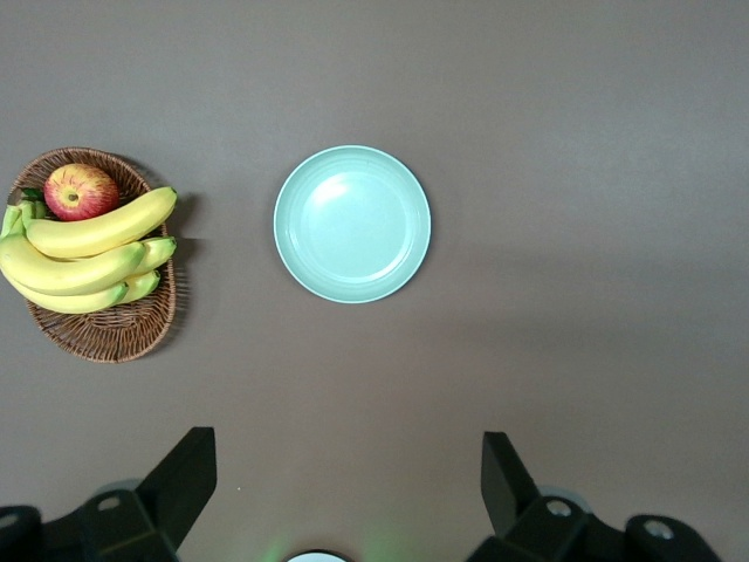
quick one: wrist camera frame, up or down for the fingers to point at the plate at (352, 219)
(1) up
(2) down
1

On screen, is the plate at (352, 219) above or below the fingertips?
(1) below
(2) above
2

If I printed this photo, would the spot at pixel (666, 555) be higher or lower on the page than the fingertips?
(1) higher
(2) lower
2

